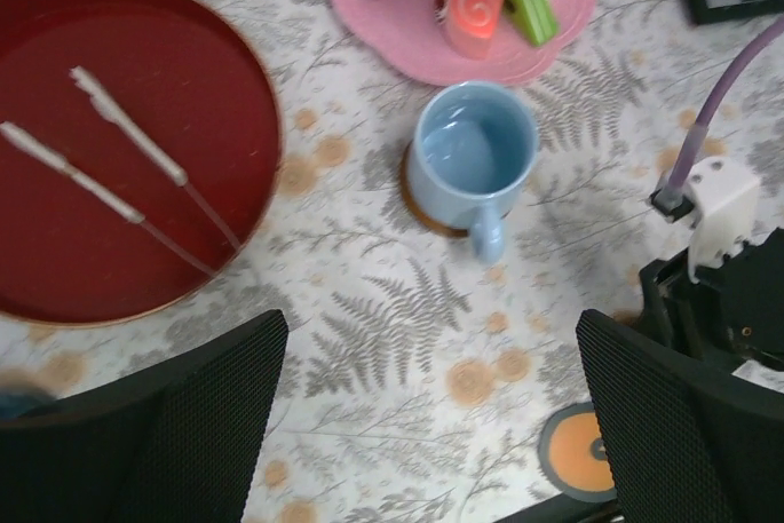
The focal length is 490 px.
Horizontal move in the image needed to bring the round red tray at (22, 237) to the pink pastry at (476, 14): right.
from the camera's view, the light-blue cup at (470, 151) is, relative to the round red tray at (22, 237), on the right.
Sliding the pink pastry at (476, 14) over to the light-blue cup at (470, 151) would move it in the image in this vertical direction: down.
